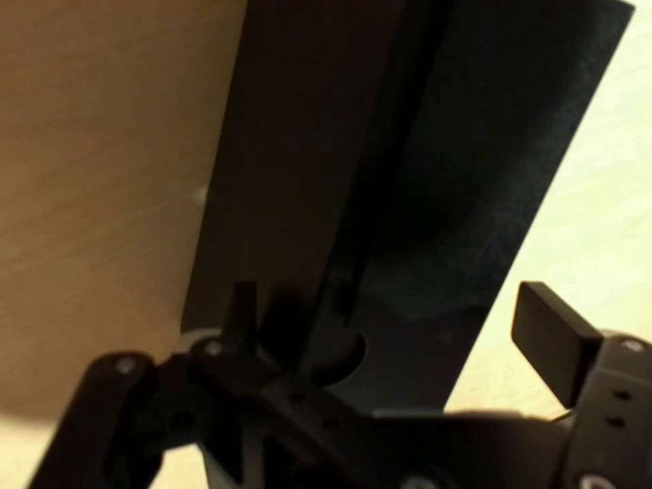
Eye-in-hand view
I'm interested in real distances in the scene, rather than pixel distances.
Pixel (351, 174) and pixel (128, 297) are 19.0 centimetres apart.
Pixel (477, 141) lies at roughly 11.8 centimetres from the camera.
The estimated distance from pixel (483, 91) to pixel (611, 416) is 6.9 centimetres.
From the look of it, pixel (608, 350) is 12.2 centimetres from the camera.
